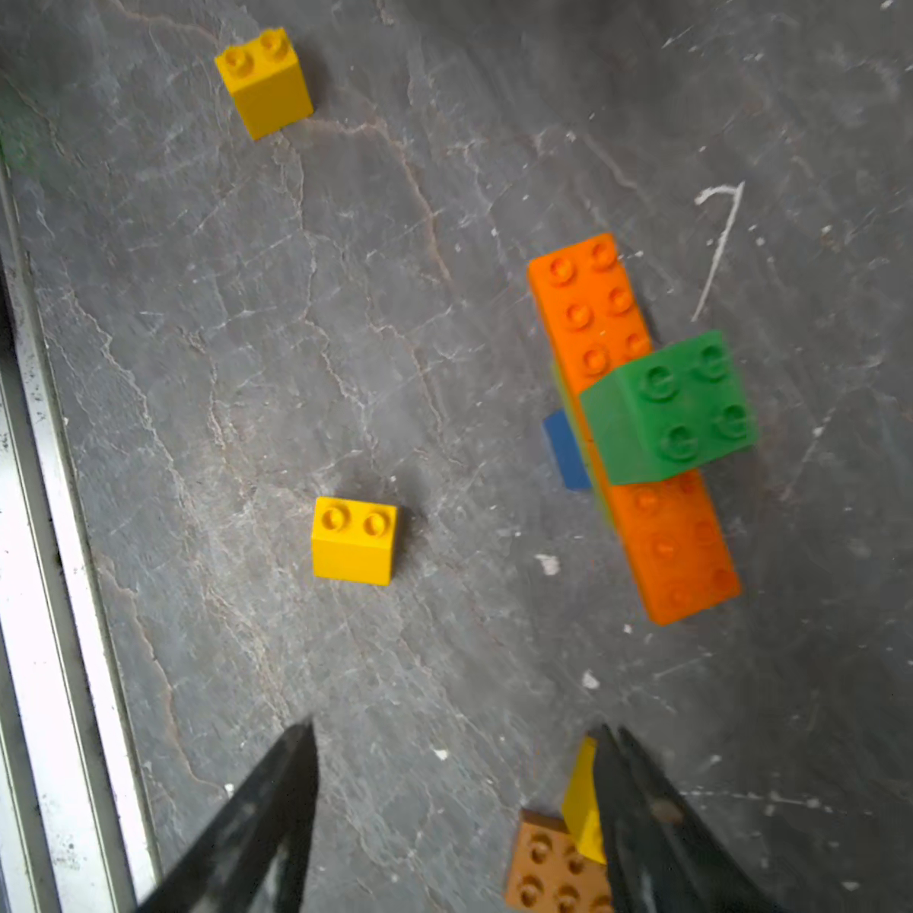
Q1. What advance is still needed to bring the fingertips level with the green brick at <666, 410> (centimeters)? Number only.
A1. 7.1

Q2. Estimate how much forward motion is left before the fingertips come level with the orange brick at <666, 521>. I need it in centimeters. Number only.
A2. 8.7

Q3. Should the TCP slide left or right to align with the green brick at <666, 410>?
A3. right

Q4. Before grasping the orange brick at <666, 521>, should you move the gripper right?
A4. Yes.

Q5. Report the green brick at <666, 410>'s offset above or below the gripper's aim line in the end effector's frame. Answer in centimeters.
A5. up: 3.5

